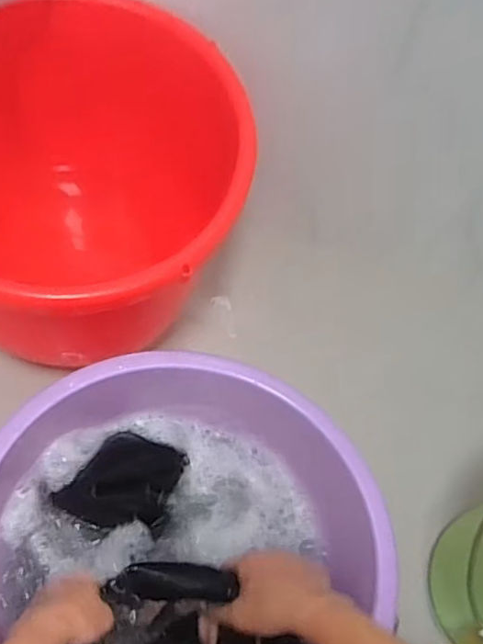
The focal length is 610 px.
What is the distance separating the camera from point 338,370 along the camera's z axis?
115.4 cm

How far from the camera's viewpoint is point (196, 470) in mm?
627

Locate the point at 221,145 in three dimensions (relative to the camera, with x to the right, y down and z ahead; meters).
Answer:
(-0.040, -0.221, 0.918)

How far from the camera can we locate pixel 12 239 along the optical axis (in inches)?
37.12

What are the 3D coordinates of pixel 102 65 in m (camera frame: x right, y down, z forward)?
(-0.189, -0.309, 0.858)

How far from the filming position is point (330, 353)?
1156 mm

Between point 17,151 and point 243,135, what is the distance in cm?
31.6

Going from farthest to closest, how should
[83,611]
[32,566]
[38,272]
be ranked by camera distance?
[38,272]
[32,566]
[83,611]

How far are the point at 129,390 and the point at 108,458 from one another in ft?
0.315

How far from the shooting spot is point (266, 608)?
0.447 m

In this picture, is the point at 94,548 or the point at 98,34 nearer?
the point at 94,548

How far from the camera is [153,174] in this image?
94.3cm

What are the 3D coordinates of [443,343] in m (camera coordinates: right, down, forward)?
(0.327, 0.057, 1.131)

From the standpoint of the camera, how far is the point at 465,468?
1102mm

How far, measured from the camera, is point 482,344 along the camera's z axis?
44.30 inches

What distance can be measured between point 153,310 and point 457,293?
1.763 feet

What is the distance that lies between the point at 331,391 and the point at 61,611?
0.784m

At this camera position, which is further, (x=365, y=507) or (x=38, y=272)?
(x=38, y=272)

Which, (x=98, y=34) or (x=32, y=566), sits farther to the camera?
(x=98, y=34)

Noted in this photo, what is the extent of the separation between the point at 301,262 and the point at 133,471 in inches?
25.30

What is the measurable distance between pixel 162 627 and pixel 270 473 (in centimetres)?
20.4

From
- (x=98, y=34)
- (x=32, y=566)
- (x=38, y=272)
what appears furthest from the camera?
(x=38, y=272)

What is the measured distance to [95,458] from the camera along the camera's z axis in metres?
0.575
